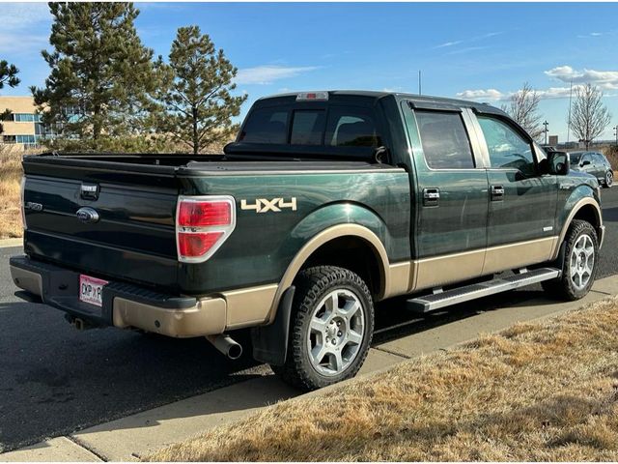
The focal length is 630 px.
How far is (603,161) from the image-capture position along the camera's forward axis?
25984mm

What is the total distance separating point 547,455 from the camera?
3170mm

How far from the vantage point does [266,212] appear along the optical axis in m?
3.79

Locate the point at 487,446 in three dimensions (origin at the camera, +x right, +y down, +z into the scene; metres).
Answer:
(0.92, 1.10, 3.27)

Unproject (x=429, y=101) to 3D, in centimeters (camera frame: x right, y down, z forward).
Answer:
(98, -106, 518)

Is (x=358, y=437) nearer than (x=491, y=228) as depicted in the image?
Yes

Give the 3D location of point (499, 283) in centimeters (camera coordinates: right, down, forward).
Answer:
(171, 46, 570)

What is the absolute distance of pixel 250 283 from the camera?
3777 millimetres

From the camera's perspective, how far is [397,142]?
4816mm

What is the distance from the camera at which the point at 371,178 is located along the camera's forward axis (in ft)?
14.6

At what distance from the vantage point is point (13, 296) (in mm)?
6980

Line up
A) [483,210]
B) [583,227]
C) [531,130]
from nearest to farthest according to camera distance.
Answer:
[483,210], [583,227], [531,130]

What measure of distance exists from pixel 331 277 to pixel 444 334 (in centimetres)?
188

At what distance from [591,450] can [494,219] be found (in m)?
2.59

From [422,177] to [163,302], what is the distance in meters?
2.25

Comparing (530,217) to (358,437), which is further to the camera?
(530,217)

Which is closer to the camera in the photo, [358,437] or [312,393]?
[358,437]

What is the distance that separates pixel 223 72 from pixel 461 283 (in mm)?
26456

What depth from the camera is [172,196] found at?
3.55 metres

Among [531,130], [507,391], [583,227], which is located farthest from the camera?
[531,130]

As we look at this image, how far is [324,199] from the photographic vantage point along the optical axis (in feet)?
13.5

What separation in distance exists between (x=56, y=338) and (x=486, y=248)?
380 cm

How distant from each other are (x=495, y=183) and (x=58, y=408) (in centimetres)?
383
